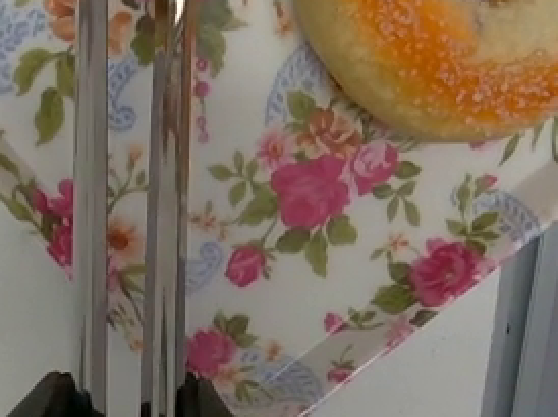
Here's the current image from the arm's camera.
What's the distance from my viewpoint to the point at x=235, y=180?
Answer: About 0.25 m
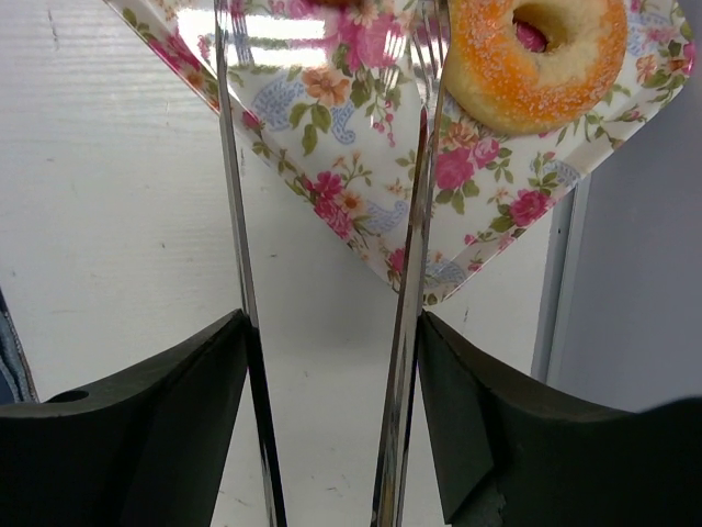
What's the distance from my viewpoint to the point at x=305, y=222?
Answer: About 0.25 m
